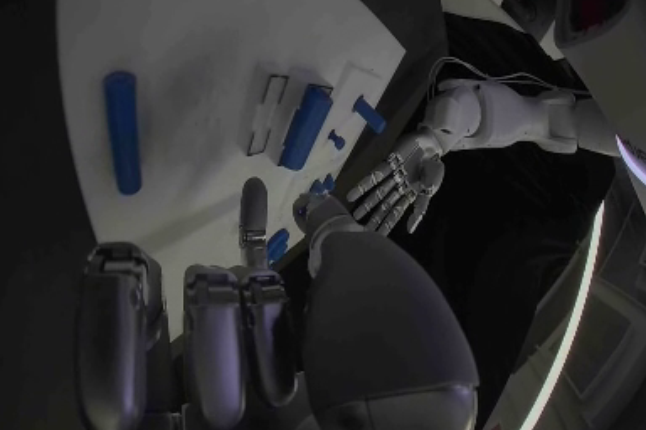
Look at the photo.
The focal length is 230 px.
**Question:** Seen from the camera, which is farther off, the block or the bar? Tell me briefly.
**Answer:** It would be the block.

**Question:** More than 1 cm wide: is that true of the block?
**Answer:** Yes

